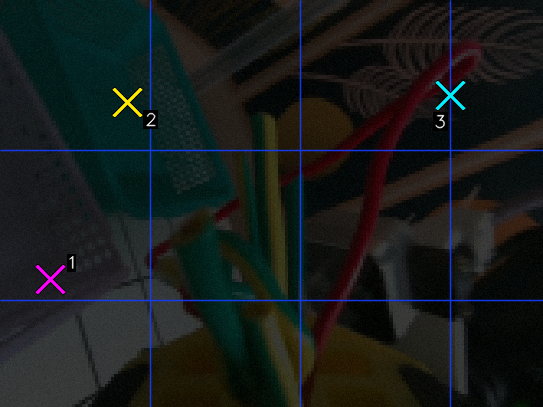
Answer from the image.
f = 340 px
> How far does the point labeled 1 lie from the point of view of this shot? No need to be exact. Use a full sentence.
The range from the camera to the point labeled 1 is 35 centimetres.
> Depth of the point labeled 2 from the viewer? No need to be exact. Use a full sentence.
The point labeled 2 has a depth from the camera of 57 centimetres.
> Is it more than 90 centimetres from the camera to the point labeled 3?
no
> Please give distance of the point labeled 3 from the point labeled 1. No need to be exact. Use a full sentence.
The 3D distance between the point labeled 3 and the point labeled 1 comes to 69 centimetres.
